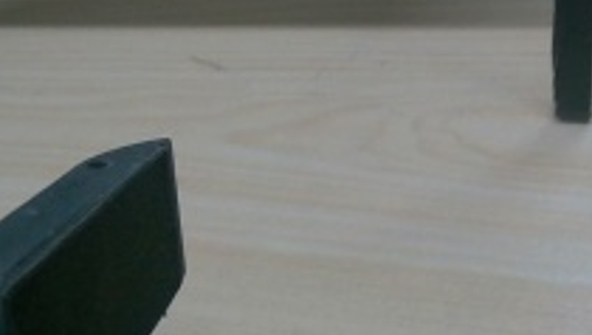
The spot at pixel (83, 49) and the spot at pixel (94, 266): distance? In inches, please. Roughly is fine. It comes to 15 in.
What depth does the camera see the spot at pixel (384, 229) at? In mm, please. 248 mm from the camera.
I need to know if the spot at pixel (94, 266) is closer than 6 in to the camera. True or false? true
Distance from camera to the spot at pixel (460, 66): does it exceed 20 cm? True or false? true
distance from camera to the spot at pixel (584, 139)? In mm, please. Its depth is about 258 mm.
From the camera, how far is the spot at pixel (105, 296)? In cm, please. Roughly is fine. The camera is 8 cm from the spot at pixel (105, 296).
